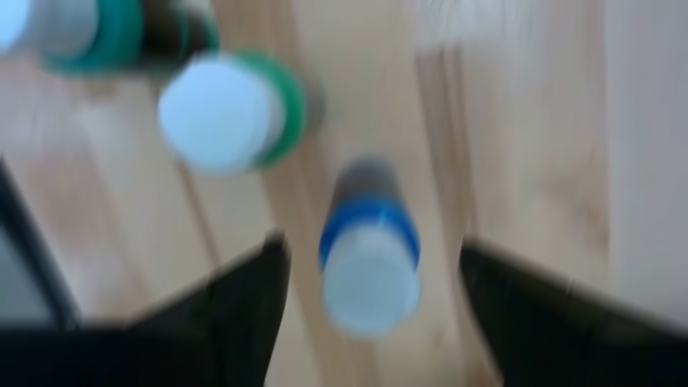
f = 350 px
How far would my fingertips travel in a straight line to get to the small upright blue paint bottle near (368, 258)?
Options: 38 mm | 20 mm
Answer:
20 mm
